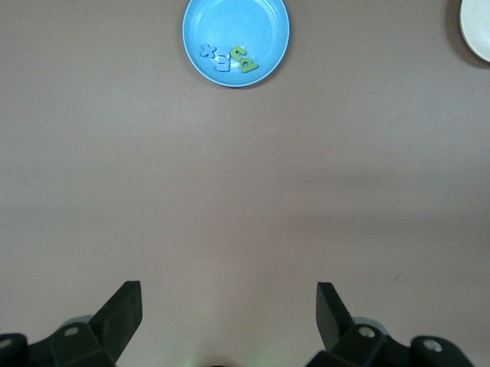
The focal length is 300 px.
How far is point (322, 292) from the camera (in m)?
0.139
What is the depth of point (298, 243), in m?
0.638
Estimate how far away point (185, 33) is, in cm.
55.3
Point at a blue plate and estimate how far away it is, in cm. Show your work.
Location: (235, 38)
Edges: (184, 43), (287, 43)
Span in pixels = 287 - 184 = 103 px
Real span ~ 19.4 cm
Distance from the camera = focal length * real span / span in pixels = 300 * 19.4 / 103 = 56.5 cm
